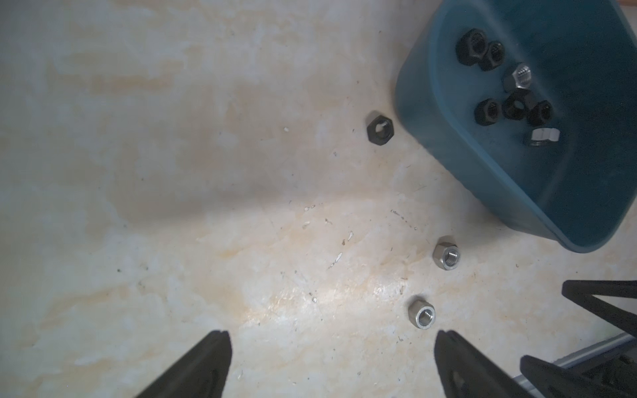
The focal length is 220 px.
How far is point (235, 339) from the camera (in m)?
0.189
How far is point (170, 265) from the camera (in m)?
0.172
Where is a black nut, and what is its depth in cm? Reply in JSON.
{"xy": [472, 43], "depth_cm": 21.2}
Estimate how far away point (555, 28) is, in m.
0.197
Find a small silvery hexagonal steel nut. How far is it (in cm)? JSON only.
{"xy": [445, 252], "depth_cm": 22.3}
